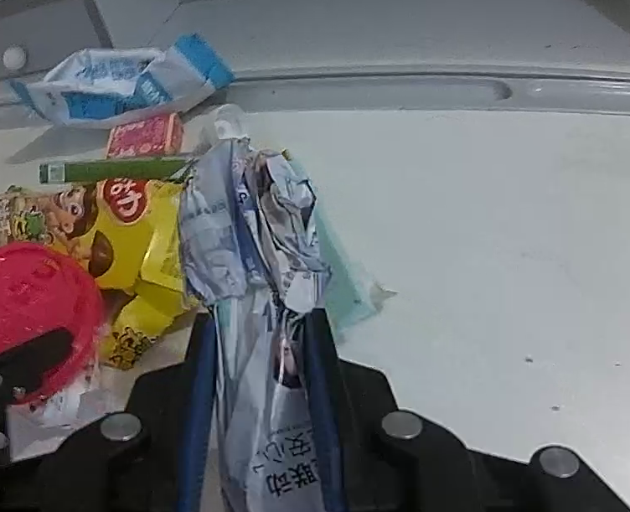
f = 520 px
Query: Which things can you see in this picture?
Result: A crumpled printed sheet held in a gripper, a yellow snack packet, a round red plastic piece, a small pink box, a thin green strip, a blue-and-white wrapper and a pale teal piece, all on a white surface.
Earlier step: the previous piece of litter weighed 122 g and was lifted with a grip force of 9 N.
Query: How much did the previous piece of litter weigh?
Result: 122 g
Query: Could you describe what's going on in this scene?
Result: A black gripper with blue-lined fingers is holding a crumpled, printed sheet above a white surface. Colorful litter, including wrappers, a small box and a round red plastic piece, is gathered on the left. The right side is mostly bare apart from a few dark specks.
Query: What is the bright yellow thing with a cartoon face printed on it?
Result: A snack packet
Query: The white table at (552,244) and the crumpled blue-and-white wrapper at (267,328): distance? Reply in plain English.
Result: It's about 18.0 cm.
